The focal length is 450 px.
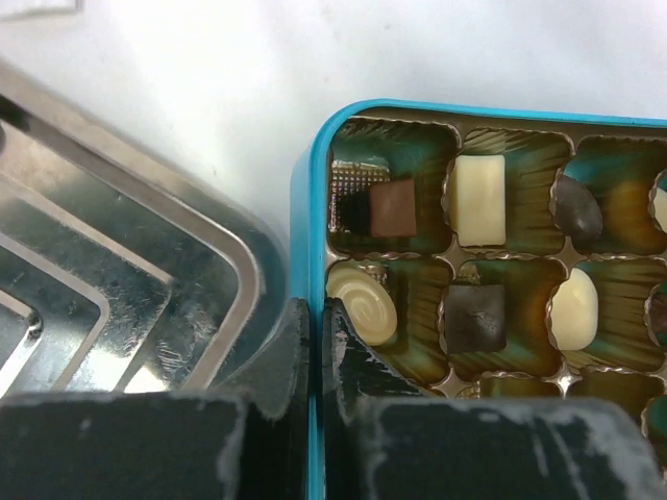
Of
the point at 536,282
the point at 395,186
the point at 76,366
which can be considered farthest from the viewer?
the point at 76,366

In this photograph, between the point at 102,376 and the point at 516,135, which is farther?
the point at 102,376

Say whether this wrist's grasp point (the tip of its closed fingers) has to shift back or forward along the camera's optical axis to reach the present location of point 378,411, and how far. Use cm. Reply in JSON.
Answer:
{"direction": "back", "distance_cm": 11.6}

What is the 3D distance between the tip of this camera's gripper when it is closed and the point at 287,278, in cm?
6.0

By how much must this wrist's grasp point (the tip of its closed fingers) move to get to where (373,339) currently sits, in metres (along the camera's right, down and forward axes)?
(0.020, 0.014, 0.019)

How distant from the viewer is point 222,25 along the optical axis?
0.730 feet

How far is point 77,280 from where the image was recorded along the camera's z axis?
20.0 centimetres

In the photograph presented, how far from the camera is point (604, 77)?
0.25 m

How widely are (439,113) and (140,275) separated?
0.15m

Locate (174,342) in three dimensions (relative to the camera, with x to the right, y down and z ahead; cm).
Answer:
(-7.2, 4.2, 20.2)

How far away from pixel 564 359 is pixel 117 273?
0.19 m

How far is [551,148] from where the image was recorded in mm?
163

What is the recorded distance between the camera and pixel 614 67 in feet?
0.82

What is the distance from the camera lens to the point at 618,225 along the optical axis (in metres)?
0.18

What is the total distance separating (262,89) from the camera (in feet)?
0.73

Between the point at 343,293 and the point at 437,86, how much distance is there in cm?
13.2

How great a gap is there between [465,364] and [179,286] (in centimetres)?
12.8

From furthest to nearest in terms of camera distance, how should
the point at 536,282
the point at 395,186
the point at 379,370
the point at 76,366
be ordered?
1. the point at 76,366
2. the point at 536,282
3. the point at 395,186
4. the point at 379,370

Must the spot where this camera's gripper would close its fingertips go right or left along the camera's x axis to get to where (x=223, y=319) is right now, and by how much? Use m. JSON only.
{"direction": "left", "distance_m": 0.046}

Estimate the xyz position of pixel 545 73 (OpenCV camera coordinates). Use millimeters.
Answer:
(115, -96, 245)

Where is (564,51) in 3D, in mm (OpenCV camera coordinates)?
(127, -109, 248)

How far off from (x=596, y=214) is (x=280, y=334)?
0.465 ft

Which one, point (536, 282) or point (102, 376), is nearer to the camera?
point (536, 282)

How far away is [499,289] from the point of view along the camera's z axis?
17.1cm

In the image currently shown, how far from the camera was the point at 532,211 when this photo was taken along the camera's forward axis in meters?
0.17

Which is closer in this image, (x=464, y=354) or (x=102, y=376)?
(x=464, y=354)

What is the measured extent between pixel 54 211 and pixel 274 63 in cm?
12.6
